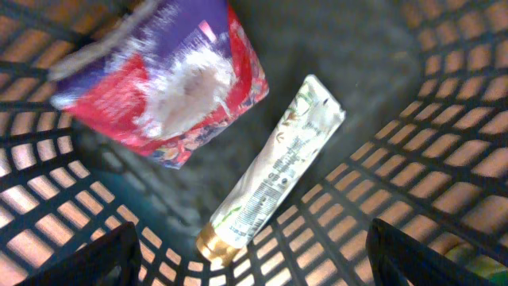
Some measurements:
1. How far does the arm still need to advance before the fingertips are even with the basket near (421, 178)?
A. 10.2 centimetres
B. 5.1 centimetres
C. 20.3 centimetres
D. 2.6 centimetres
A
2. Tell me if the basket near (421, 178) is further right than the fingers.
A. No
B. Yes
B
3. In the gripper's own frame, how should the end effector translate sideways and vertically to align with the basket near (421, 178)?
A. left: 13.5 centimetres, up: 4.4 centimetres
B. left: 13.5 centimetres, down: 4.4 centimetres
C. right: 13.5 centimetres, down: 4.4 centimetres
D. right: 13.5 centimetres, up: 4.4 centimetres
C
